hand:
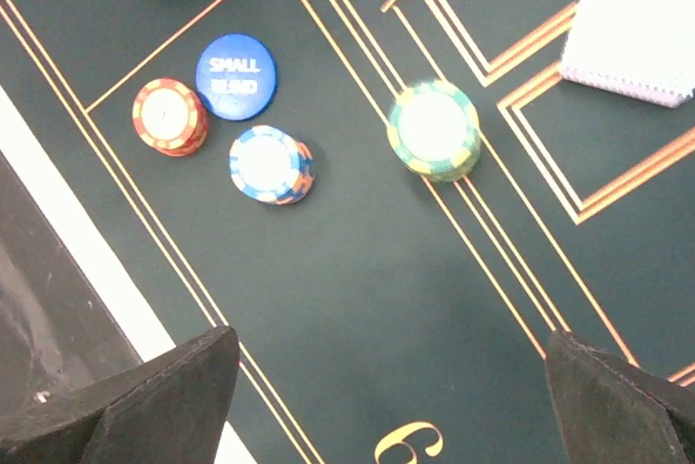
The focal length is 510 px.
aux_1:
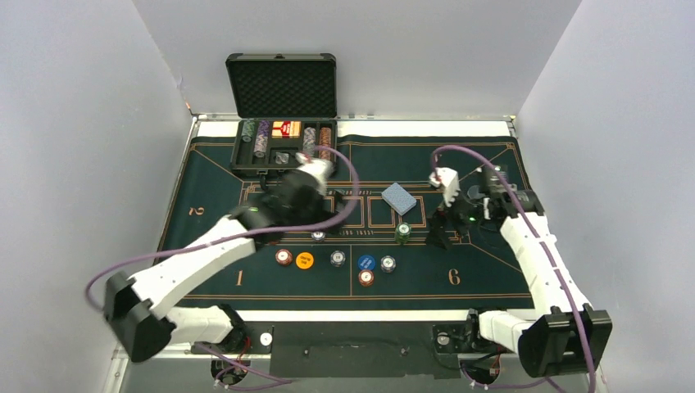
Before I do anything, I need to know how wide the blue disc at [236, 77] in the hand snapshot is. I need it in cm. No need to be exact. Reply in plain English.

The blue disc at [236, 77] in the hand snapshot has a width of 5 cm.

